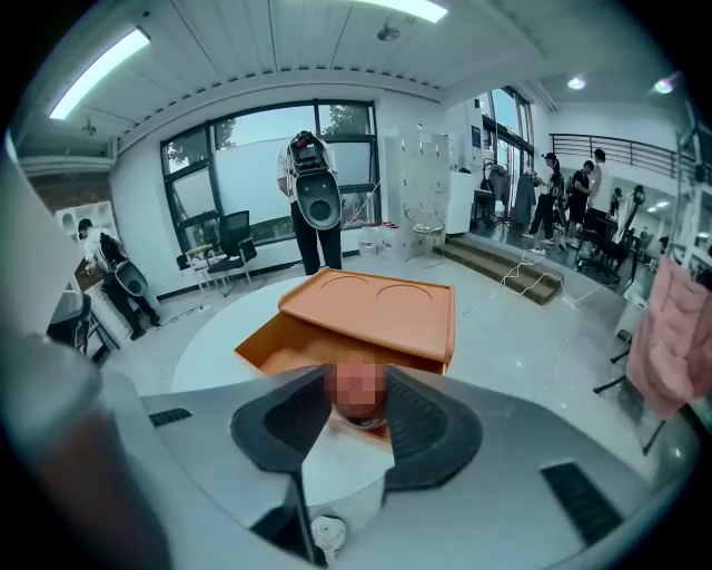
Query: When you look at this photo, can you tell me which of the two, pixel (x=266, y=351) or pixel (x=397, y=159), is positioned farther away from the camera that took it?
Result: Pixel (x=397, y=159)
Query: When you look at this photo, can you tell me which of the two, pixel (x=206, y=241) or pixel (x=250, y=302), is positioned farther away from the camera that took it?
Result: Pixel (x=206, y=241)
Query: When you look at this photo, can you tell me which of the two, pixel (x=297, y=165) or pixel (x=233, y=243), is positioned farther away from the camera that took it?
Result: Pixel (x=233, y=243)
Query: Give the 3D distance separating pixel (x=397, y=159) and pixel (x=233, y=243). (Unit: meters)
Result: 2.529 m
Query: Give me the depth of pixel (x=266, y=298). (Unit: meters)
Result: 0.420 m
